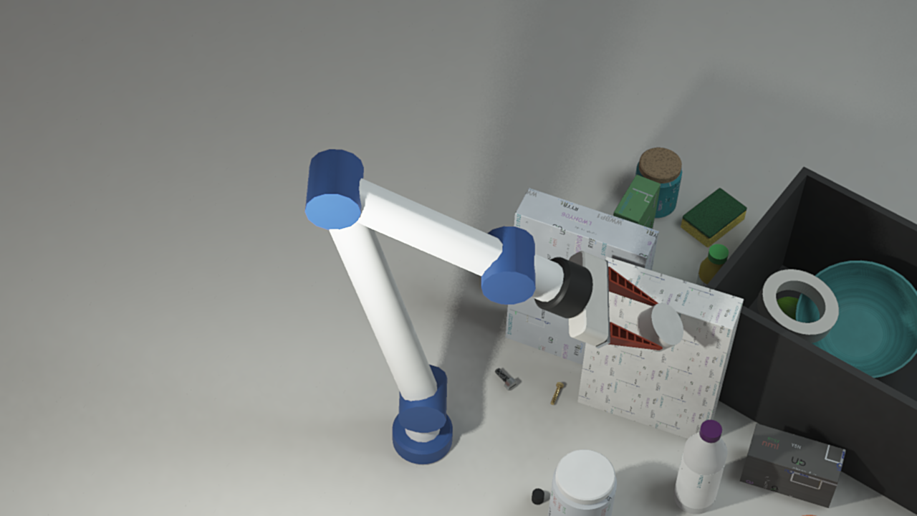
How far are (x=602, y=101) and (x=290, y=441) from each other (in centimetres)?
86.4

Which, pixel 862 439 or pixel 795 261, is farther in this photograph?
pixel 795 261

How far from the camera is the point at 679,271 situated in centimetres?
276.2

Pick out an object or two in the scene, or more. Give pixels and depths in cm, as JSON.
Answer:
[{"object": "box", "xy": [670, 373], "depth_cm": 245.9}]

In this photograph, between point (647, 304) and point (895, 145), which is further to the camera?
point (895, 145)

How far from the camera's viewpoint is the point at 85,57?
119.36 inches

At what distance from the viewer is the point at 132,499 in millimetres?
2472

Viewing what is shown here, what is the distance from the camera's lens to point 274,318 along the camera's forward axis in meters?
2.68

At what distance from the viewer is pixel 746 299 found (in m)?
2.67

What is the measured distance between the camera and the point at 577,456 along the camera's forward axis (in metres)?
2.39

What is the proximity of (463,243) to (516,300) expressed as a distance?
106mm

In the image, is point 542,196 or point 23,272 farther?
point 23,272

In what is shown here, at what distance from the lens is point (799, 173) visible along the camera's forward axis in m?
2.60

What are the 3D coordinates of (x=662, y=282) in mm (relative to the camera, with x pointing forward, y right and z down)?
(2383, 282, 33)

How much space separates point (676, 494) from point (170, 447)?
0.74 metres

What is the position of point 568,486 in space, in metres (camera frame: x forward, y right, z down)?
(2.355, 0.150, 0.312)

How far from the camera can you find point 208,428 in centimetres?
255.2

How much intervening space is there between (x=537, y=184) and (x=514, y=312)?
333mm
